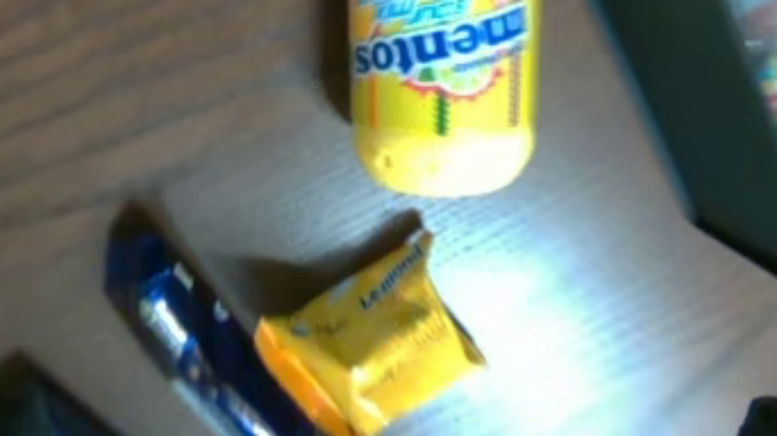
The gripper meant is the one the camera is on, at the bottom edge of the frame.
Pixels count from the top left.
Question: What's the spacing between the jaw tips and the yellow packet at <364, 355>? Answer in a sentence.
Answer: Distance is 0.158 m.

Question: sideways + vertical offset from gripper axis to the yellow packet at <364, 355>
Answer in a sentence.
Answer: Move 0.007 m left and 0.094 m down.

